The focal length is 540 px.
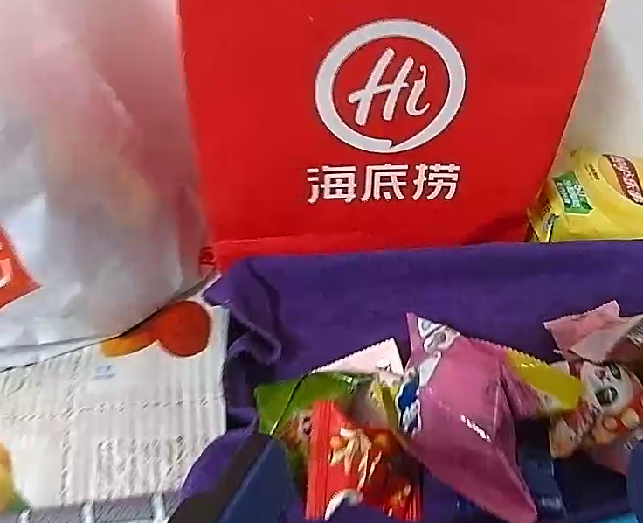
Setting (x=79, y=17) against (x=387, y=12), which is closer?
(x=387, y=12)

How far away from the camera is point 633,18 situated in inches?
14.31

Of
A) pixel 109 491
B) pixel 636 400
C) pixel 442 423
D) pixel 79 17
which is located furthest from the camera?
pixel 79 17

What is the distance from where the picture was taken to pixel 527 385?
0.246 meters

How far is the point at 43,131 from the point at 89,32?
4.96 inches

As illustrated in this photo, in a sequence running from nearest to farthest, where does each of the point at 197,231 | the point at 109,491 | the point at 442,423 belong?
1. the point at 442,423
2. the point at 109,491
3. the point at 197,231

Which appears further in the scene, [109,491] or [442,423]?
[109,491]

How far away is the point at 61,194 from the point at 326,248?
6.99 inches

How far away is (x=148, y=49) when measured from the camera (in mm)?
345

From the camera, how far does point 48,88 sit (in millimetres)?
246

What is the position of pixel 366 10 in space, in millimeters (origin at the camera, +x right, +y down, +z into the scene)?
(17, -127, 254)

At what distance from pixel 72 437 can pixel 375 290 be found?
226 mm

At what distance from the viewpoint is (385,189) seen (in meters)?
0.335

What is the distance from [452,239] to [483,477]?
0.186 metres

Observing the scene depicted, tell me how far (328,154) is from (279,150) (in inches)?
1.17

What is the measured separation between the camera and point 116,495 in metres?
0.274

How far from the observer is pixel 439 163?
323 millimetres

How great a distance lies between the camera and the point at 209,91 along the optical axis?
0.913 feet

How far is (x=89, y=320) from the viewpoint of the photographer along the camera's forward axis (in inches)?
12.98

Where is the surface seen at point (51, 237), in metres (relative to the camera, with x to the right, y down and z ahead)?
(-0.152, -0.015, 0.272)

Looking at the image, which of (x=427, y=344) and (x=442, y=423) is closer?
(x=442, y=423)

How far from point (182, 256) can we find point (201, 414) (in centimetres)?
11.1

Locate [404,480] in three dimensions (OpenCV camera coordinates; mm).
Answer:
(38, 111, 254)
